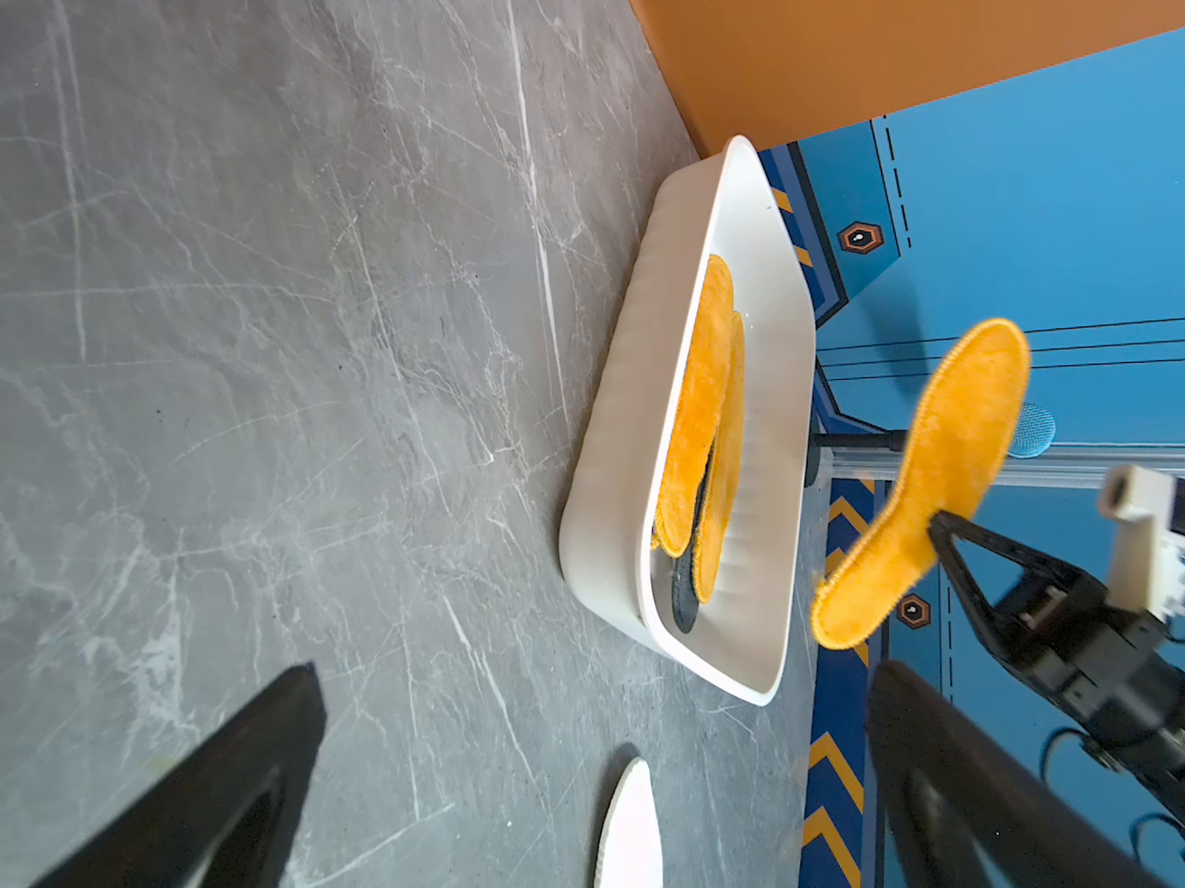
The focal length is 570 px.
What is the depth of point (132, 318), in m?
0.18
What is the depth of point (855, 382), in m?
0.82
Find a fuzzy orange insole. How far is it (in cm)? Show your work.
Location: (969, 405)
Edges: (845, 648), (1017, 326)
Size in pixels = √((1017 - 845)² + (648 - 326)²) = 365 px
Real size ≈ 22.2 cm
Depth = focal length · real size / size in pixels = 570 · 22.2 / 365 = 34.7 cm
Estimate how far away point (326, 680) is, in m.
0.22
